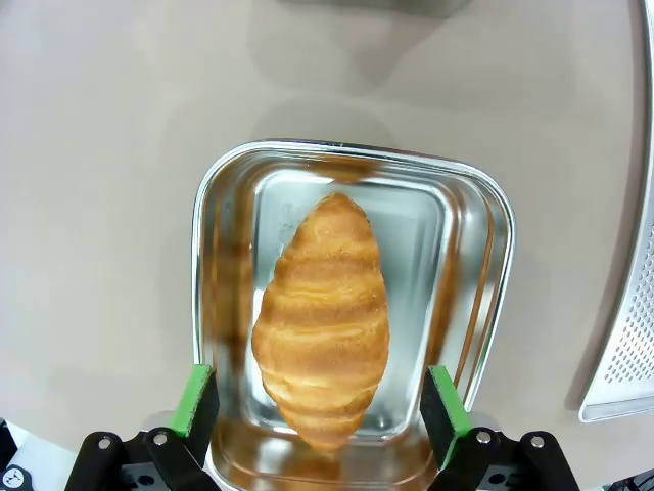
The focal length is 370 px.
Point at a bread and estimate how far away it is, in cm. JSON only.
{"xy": [321, 335], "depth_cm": 16.1}
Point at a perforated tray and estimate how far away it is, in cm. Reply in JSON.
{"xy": [620, 391], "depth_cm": 21.9}
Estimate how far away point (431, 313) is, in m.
0.194
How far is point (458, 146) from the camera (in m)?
0.177
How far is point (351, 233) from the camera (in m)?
0.166
